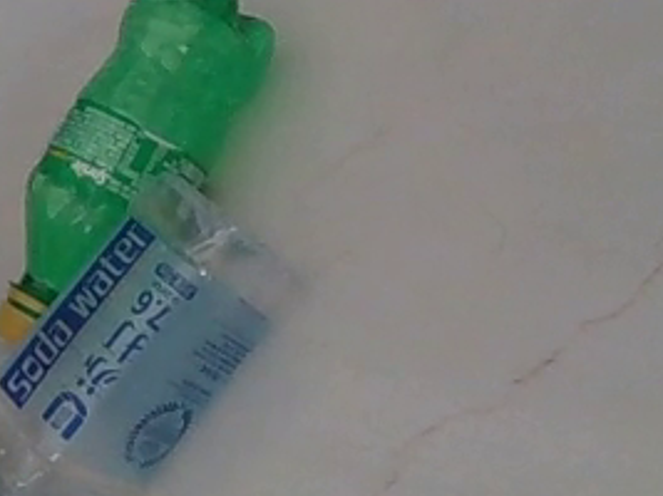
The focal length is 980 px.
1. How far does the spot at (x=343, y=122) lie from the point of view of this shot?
15.4 inches
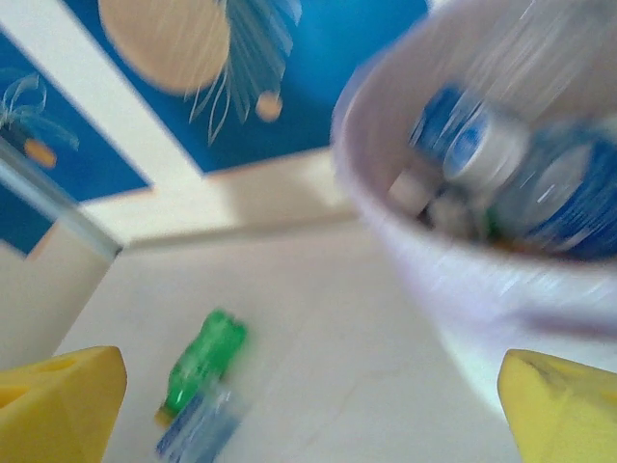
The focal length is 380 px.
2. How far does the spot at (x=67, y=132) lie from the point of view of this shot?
25.7 inches
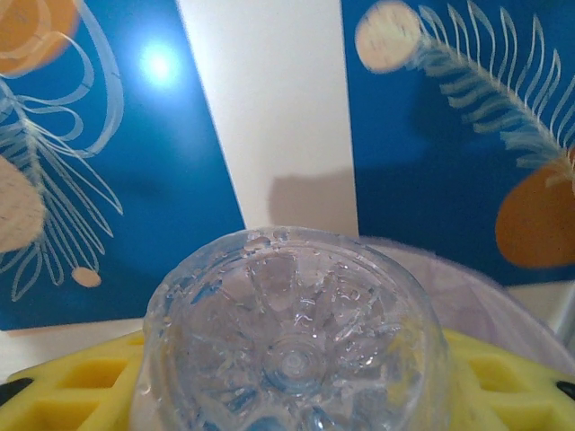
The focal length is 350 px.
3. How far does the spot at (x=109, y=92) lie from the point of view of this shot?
12.3 inches
